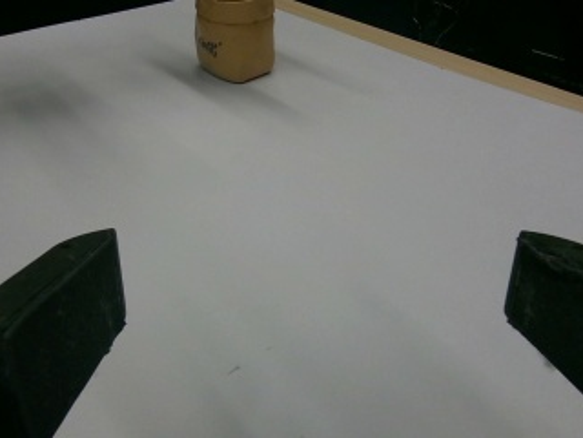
Measure how far point <139, 276> and point <348, 365> are from each other. [inches] Digits only.
4.8
So how far away from us is point <439, 188> in this picture in inches? Digits only.
11.1
Give me the depth of point <476, 93>. [inches] Digits only.
15.4
Which of these two is further from the camera: point <139, 276>, point <348, 365>?
point <139, 276>
Length of the straight line joining point <490, 123> and point <250, 141> in inches? Digits only.
8.3
Compute the norm of the vector from point <439, 188> to point <476, 93>. [inches] Digits only.
6.6
Which is closer to where the photo was taken from, point <490, 123> or point <532, 48>?
point <490, 123>
